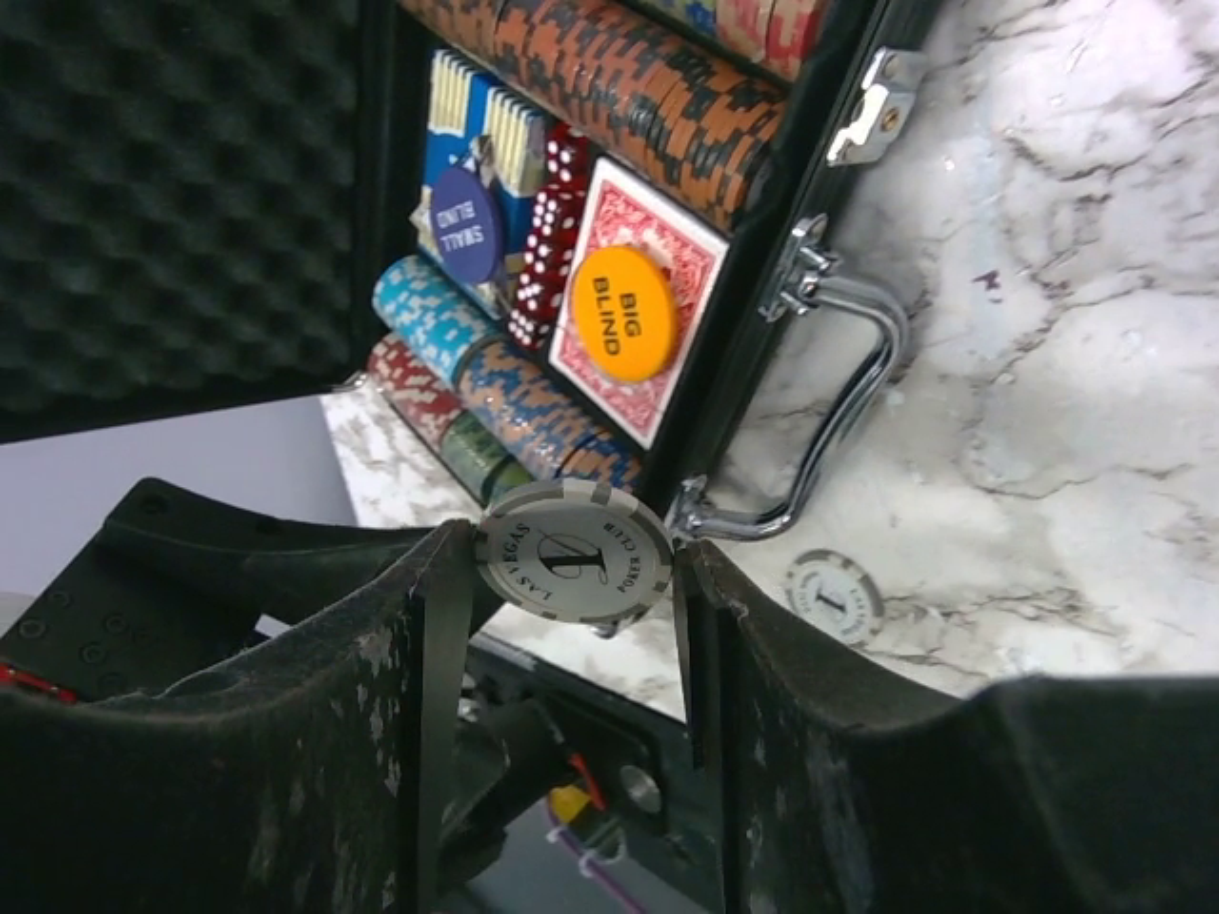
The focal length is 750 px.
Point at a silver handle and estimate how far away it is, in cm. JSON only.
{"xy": [819, 286], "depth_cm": 21.1}
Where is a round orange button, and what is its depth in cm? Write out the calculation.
Position in the image: (623, 309)
Opposite edges: (603, 248), (647, 378)
Size in the image = sqrt((647 - 603)^2 + (378 - 248)^2) = 137 px
True size: about 4.8 cm
Depth = focal length * true size / size in the image = 750 * 4.8 / 137 = 26.3 cm
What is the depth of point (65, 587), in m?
0.195
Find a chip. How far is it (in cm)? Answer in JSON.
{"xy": [574, 551], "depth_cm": 14.7}
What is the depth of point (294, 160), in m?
0.334
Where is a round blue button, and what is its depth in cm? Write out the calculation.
Position in the image: (467, 229)
Opposite edges: (466, 168), (466, 280)
Size in the image = 280 - 168 = 112 px
True size: about 4.5 cm
Depth = focal length * true size / size in the image = 750 * 4.5 / 112 = 30.1 cm
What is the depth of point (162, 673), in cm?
19.6
